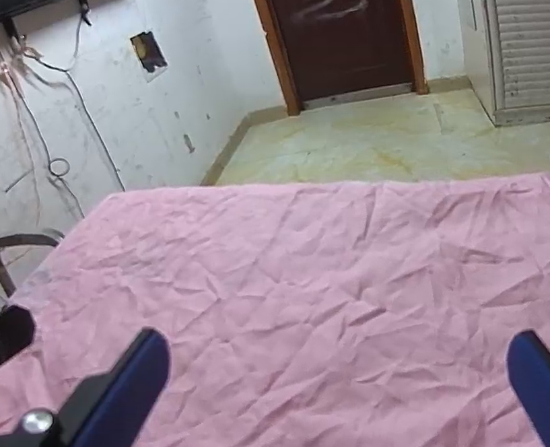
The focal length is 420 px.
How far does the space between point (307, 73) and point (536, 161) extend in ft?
5.007

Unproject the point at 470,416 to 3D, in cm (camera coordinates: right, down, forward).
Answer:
(8.3, 8.6, 15.4)

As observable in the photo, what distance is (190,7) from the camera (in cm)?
208.8

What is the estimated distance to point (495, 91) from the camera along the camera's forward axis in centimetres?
168.0

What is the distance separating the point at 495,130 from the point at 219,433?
1.987 meters

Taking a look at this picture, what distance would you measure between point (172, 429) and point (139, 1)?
1.911 metres

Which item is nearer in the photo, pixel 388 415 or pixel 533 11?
pixel 388 415

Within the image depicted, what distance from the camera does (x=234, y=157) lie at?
7.779 ft

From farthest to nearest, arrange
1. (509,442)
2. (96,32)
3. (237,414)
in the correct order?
(96,32), (237,414), (509,442)

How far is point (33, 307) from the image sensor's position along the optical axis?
341 mm

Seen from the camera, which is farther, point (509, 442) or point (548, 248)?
point (548, 248)

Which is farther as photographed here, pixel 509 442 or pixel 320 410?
pixel 320 410

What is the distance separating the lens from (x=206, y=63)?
7.374 ft

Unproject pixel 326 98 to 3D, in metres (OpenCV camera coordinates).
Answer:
(0.320, -0.804, 2.573)

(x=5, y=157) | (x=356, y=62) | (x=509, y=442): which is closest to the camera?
(x=509, y=442)

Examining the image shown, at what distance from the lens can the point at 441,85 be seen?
2.292m

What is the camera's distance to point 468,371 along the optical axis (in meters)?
0.172

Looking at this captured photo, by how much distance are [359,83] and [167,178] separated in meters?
1.376

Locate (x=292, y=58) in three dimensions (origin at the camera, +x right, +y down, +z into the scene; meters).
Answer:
(0.087, -1.029, 2.449)

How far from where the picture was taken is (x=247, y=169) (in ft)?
7.201

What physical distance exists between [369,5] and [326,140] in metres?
0.868

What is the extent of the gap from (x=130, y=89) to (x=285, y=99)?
1219 mm

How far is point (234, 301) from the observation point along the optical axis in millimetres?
270
